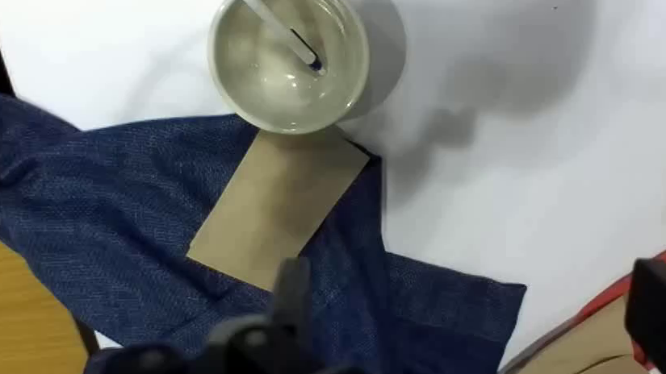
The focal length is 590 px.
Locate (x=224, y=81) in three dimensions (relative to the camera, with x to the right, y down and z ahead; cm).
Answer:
(-9.0, -8.7, 50.2)

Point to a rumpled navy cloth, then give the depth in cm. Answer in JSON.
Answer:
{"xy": [133, 220], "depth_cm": 57.8}

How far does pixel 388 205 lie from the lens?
60.8 centimetres

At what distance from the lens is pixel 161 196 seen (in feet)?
1.876

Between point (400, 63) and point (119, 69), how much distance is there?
25.1 centimetres

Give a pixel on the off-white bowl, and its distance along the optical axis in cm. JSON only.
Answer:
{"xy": [274, 93], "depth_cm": 54.4}

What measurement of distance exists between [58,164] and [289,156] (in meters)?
0.212

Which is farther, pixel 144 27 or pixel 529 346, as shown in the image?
pixel 529 346

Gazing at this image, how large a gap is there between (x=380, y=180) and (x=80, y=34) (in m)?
0.299

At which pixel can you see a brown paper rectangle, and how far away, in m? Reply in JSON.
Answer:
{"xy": [278, 200], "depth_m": 0.580}

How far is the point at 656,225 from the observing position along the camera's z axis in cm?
63.1

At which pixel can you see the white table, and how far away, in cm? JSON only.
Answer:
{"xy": [626, 180], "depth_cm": 60.5}

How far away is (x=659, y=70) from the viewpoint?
1.816ft

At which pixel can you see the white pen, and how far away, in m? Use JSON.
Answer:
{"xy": [270, 18], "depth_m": 0.474}

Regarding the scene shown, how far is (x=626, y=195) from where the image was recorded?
61.3 centimetres

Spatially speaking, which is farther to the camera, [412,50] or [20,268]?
[20,268]

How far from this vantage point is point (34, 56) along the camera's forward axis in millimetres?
531

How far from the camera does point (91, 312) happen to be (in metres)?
0.591

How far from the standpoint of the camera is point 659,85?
0.560 meters

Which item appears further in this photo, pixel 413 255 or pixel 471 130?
pixel 413 255

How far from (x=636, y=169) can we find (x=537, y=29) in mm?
190

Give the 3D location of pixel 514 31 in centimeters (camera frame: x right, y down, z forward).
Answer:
(16.4, -13.9, 53.4)
